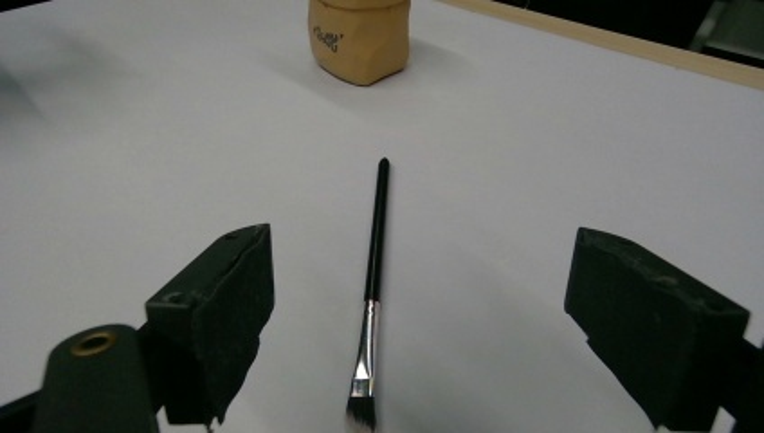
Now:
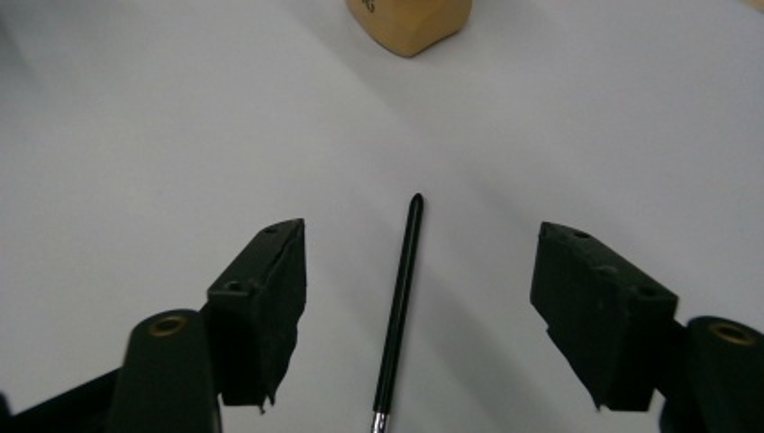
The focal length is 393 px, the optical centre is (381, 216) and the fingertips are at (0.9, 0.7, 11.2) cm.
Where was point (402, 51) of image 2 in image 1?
[361, 80]
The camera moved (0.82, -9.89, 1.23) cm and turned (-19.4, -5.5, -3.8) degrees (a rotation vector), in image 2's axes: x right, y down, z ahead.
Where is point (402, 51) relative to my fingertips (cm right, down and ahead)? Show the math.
In image 1: (361, 80)
Lens distortion: small
Without the rotation = (361, 80) rotated by (19.4, 5.5, 3.8) degrees = (415, -97)
Shift in y = -97 - 51 = -148 px
Pixels from centre = -97 - 216 = -313 px
Depth = (focal length · move down - pixels from centre · move ahead) / shift = (393 · (-9.89) - (-313) · 1.23) / (-148) = (-3886.77 - (-384.99)) / (-148) = -3501.78 / (-148) = 23.7 cm
Right of the camera = (x - centre x) · depth / focal length = (402 - 381) · 23.7 / 393 = 1.3 cm
Down from the camera = (y - centre y) · depth / focal length = (51 - 216) · 23.7 / 393 = -10.0 cm
From the fingertips = (right, down, depth) - fingertips = (1.3, -10.0, 23.7) - (0.9, 0.7, 11.2) = (0.4, -10.7, 12.5) cm
Between the fingers? no
